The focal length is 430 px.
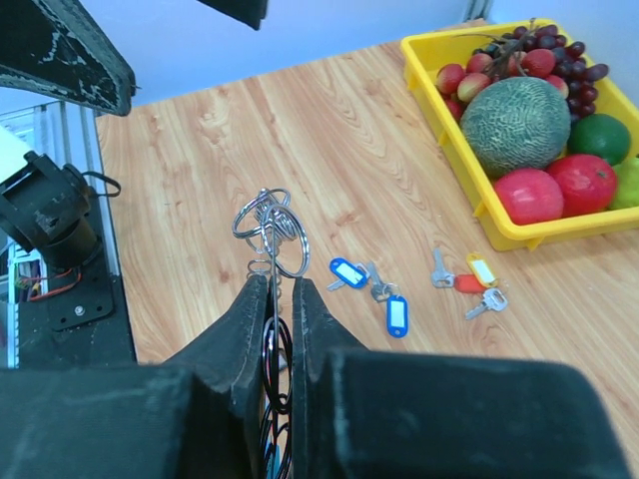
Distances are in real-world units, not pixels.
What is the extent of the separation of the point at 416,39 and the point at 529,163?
27.4cm

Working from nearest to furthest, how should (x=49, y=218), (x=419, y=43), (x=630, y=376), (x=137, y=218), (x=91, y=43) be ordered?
(x=91, y=43) → (x=49, y=218) → (x=630, y=376) → (x=137, y=218) → (x=419, y=43)

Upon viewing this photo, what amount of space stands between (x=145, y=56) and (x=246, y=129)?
0.209 m

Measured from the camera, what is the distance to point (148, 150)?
606 millimetres

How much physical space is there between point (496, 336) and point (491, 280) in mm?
64

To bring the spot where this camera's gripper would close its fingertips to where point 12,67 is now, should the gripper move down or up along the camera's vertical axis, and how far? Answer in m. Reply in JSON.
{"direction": "up", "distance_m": 0.062}

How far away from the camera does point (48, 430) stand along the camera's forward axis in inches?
1.14

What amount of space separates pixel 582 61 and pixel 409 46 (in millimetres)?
231

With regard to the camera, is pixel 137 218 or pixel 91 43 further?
pixel 137 218

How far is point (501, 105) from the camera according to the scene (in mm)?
512

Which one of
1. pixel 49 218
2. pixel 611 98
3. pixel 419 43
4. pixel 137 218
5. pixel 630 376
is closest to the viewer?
pixel 49 218

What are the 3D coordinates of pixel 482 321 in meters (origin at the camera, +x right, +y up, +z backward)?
(0.176, -0.090, -0.484)

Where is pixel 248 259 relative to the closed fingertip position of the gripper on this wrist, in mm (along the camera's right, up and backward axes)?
(-68, -8, -369)

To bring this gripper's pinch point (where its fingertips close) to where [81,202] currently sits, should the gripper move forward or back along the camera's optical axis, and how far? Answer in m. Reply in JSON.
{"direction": "forward", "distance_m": 0.260}

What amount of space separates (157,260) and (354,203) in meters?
0.261

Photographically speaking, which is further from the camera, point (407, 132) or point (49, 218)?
point (407, 132)

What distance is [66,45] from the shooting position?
0.096m

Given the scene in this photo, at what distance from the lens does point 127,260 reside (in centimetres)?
50.5

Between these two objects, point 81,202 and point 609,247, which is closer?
point 81,202

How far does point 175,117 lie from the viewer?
64.5cm

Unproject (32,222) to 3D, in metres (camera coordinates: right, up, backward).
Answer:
(-0.269, 0.016, -0.376)

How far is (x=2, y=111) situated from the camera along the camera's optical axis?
2.072 ft

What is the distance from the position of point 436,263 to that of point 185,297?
0.975 feet

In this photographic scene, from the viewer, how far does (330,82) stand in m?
0.698

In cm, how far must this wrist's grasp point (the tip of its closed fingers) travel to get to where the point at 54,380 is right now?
11.7

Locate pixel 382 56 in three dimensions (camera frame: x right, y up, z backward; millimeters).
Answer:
(106, 312, -739)

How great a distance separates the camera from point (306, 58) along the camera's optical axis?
0.775m
